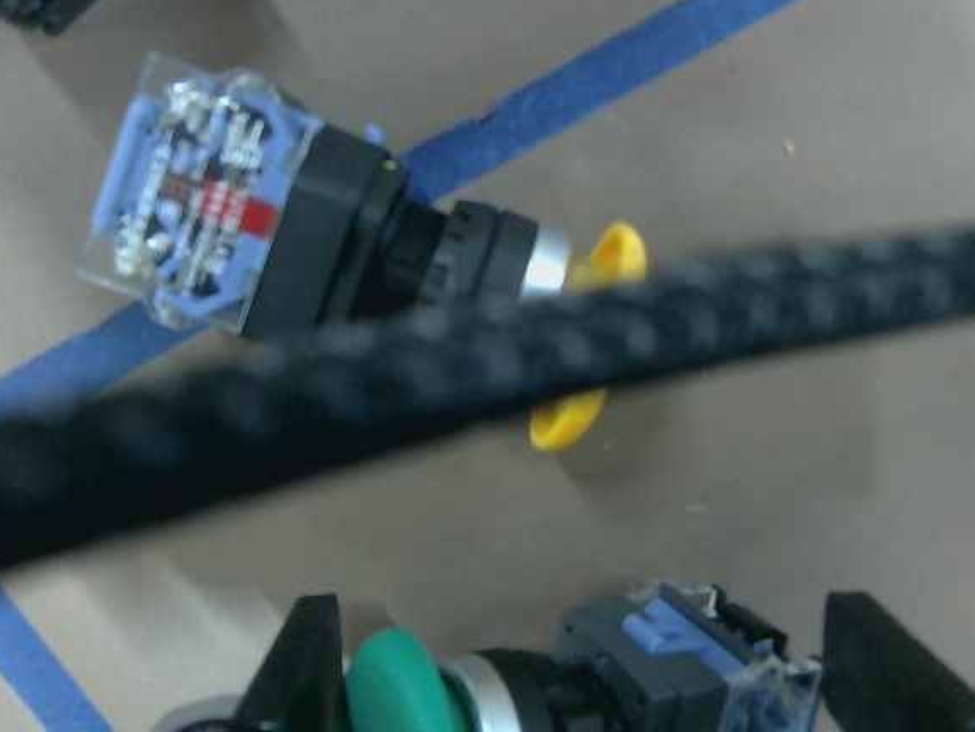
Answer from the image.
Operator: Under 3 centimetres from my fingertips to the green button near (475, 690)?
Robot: no
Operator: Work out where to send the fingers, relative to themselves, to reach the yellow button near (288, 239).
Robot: 4.3 centimetres left; 7.5 centimetres up; 4.3 centimetres back
